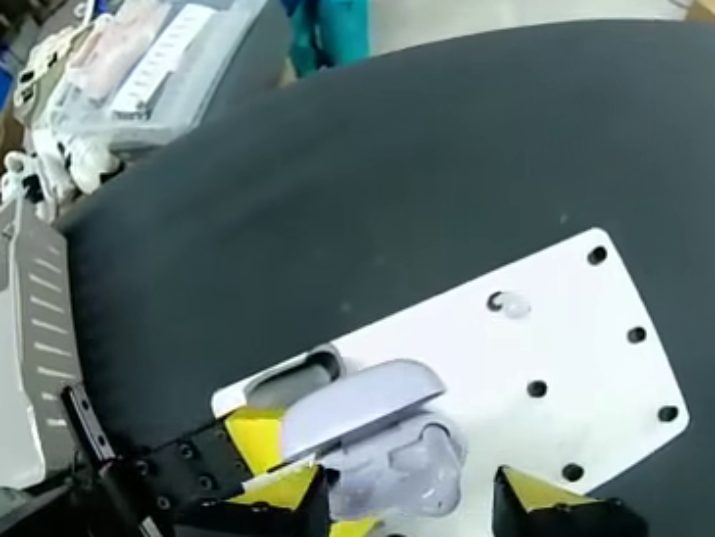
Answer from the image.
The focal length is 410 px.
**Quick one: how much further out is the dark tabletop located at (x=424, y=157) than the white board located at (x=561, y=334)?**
Around 6.3 cm.

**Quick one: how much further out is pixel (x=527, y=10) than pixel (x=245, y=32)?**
Around 76.7 cm.

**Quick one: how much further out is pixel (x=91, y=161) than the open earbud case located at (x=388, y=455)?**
Around 51.3 cm.

